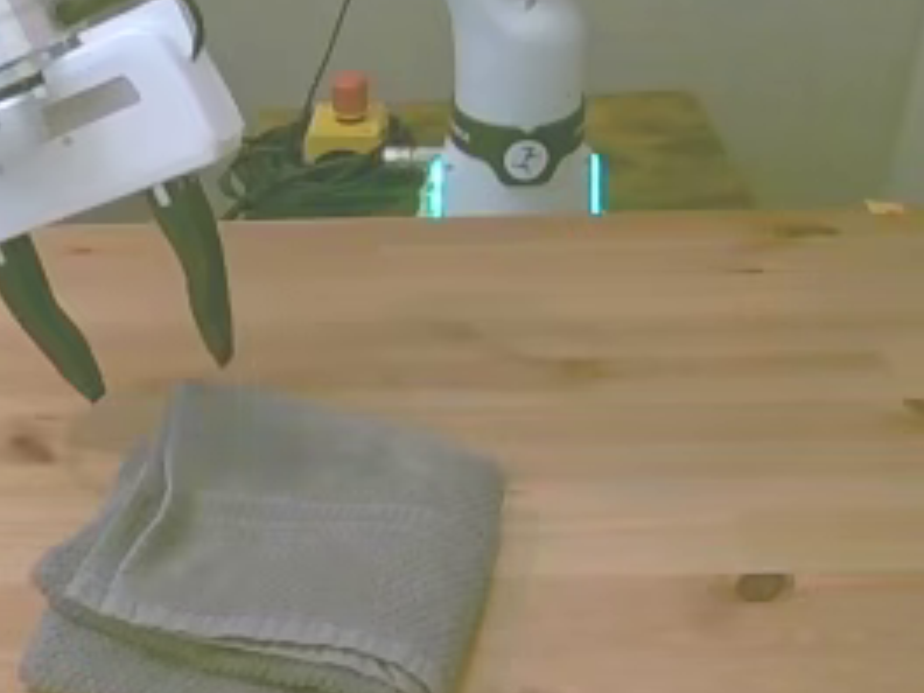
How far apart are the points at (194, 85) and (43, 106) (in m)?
0.082
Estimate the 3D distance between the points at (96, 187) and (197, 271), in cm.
6.4
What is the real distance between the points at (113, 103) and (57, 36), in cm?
4.1
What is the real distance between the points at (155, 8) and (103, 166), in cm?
8.1
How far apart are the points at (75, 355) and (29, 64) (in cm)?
16.2
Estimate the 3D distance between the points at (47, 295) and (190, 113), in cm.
14.9
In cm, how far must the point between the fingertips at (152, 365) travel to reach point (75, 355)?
4.4
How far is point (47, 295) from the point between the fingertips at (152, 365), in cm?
6.7
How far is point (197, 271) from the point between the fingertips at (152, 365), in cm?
7.1
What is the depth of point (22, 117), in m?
0.679
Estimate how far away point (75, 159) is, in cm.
67.5
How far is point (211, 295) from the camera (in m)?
0.699
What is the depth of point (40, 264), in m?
0.734
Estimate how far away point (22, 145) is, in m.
0.683
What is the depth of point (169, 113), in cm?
64.6
